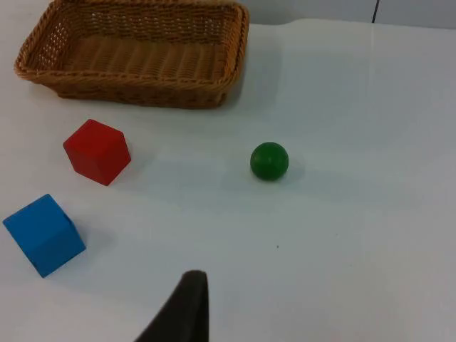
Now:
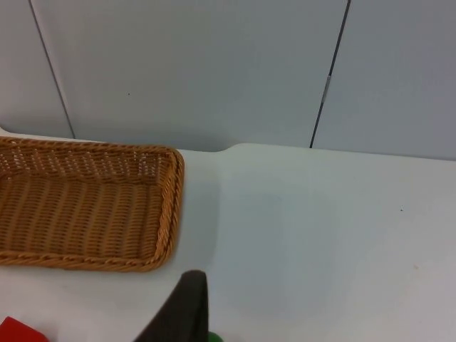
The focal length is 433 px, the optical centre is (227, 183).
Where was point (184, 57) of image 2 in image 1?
out of view
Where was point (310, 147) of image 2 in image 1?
[372, 22]
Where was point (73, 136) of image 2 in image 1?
hidden
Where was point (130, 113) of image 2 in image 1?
out of view
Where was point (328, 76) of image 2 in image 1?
out of view
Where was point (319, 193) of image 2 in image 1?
[381, 56]
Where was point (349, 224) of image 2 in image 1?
[412, 79]
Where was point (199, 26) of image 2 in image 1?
out of view
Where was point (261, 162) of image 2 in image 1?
[323, 33]
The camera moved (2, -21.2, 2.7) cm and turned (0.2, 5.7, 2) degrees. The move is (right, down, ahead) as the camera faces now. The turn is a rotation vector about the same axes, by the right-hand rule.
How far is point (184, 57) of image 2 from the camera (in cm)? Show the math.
Match in image 1: out of view, so can't triangulate
Depth by eye: about 60.7 cm
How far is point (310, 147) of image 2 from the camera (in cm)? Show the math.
Match in image 1: (372, 22)
Lens distortion: small
With the camera's turn undone = (372, 22) rotated by (-0.2, -5.7, -2) degrees = (320, 24)
Disparity in y = 24 - 147 = -123 px
Pixels from centre = 24 - 183 = -159 px
Depth = (focal length * move down - pixels from centre * move ahead) / disparity = (433 * (-21.2) - (-159) * 2.7) / (-123) = (-9179.6 - (-429.3)) / (-123) = -8750.3 / (-123) = 71.1 cm
